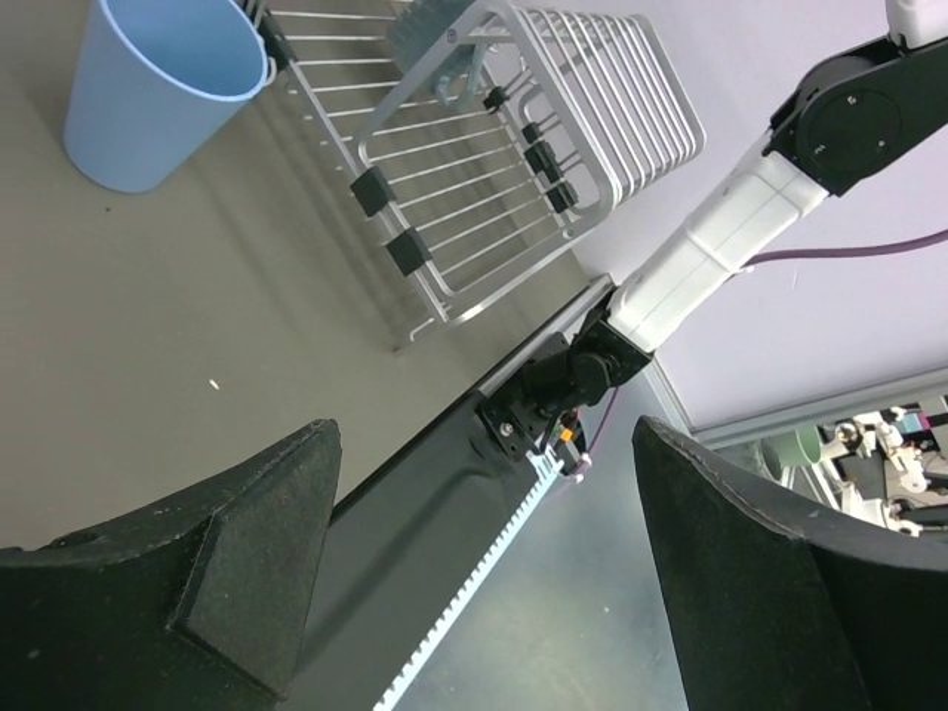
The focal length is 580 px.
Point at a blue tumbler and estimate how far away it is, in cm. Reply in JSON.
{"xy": [169, 52], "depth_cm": 35.6}
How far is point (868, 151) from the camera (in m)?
0.36
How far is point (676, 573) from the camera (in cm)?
11.5
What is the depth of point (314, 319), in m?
0.46
